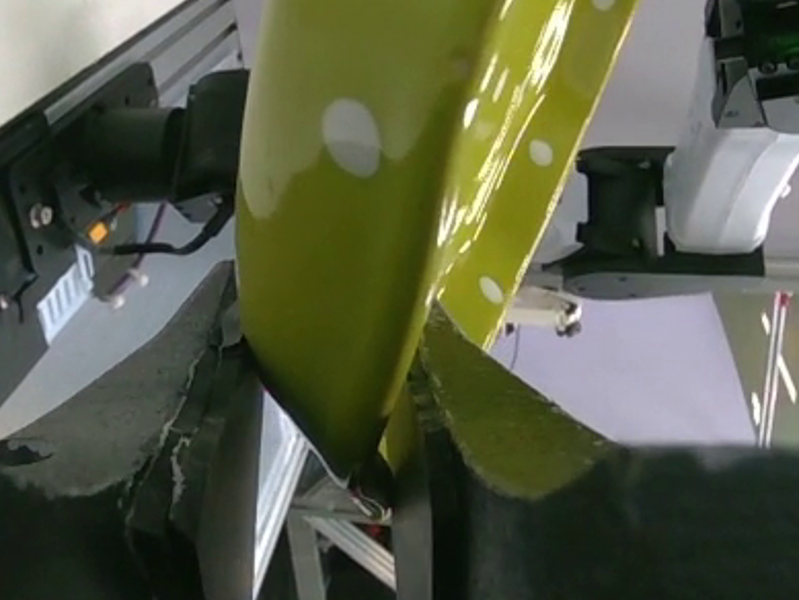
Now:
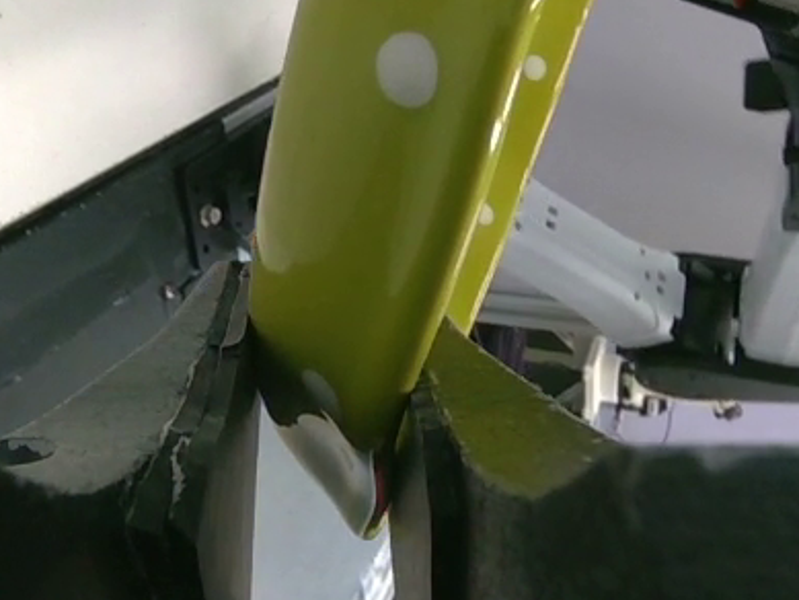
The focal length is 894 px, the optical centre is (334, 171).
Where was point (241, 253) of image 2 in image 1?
[81, 253]
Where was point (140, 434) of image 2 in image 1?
on the gripper
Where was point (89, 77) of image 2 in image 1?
out of view
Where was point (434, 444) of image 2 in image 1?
on the gripper
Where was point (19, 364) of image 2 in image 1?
out of view
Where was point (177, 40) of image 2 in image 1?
out of view
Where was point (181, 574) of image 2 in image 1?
on the gripper
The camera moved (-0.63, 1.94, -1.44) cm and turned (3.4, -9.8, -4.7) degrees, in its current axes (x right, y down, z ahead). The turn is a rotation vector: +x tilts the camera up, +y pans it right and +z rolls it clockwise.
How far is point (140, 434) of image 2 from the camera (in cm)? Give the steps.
In image 1: it moves with the camera, so can't triangulate
Depth by eye ≈ 7.7 cm
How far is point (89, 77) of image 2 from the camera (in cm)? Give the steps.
In image 1: out of view, so can't triangulate
Depth by eye ≈ 45.0 cm
